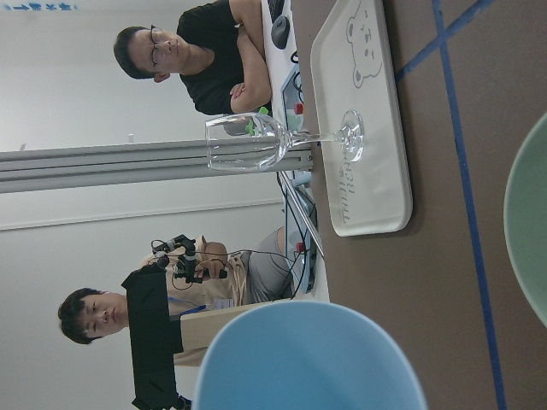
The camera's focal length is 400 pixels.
Input: How much further away from here is the point at (153, 392) than the point at (437, 265)? No need to be exact.
Output: 0.80 meters.
Input: Checking: how far is the point at (394, 147) from my camera right now? No need to be exact.
Output: 0.44 meters.
Input: The point at (153, 392) to the point at (394, 147), how far? No need to be exact.
Output: 1.09 meters.
Input: how much further is the point at (330, 278) than the point at (441, 158) from the cam
No need to be exact.
Output: 0.33 meters.
